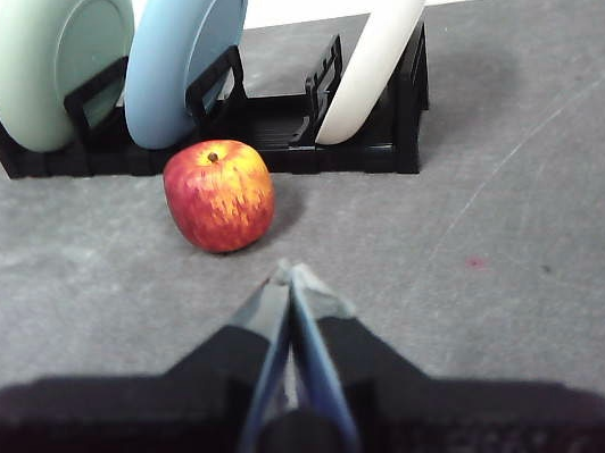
Would a 3.8 inches advance of the TCP along its approach vector fall short of the apple?
=> Yes
How big is the gap between the gripper tips and the plate at (x=64, y=26), in inches? Number only.
=> 14.3
distance left right from fingers to the apple, in inches? Number only. Positive means left.
=> +1.8
